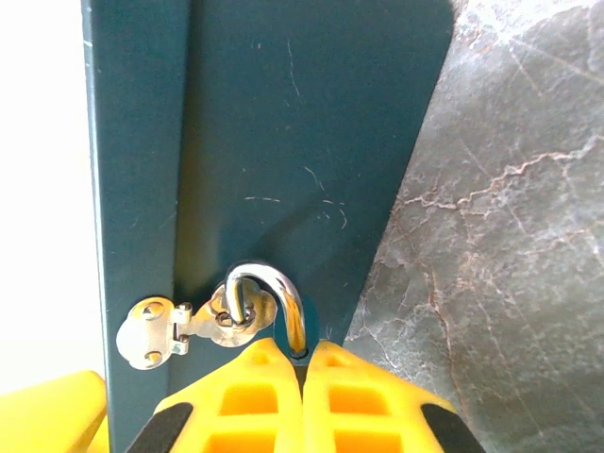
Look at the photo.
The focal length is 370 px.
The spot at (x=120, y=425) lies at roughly 0.099 metres from the camera.
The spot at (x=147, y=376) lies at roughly 0.095 metres from the camera.
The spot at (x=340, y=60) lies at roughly 0.076 metres from the camera.
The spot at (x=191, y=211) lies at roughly 0.077 metres from the camera.
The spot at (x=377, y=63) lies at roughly 0.080 metres from the camera.
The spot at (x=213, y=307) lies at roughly 0.089 metres from the camera.
